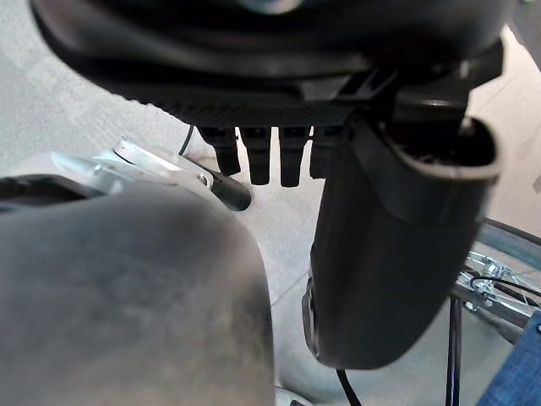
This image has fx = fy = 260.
Operator: i need the depth for the surface at (227, 347)
Options: 23.5 cm | 11.0 cm
Robot: 11.0 cm
Operator: depth from camera for the surface at (44, 130)
Options: 100.5 cm | 40.5 cm | 25.7 cm | 63.8 cm
Robot: 63.8 cm
Operator: How far would I have to move to get from the surface at (328, 329) to the surface at (44, 130) in a straight line?
Options: 43.3 cm | 21.7 cm | 86.7 cm
Robot: 86.7 cm
Operator: Depth to the surface at (328, 329), please.
Options: 6.8 cm | 12.3 cm | 2.1 cm | 3.7 cm
Robot: 6.8 cm
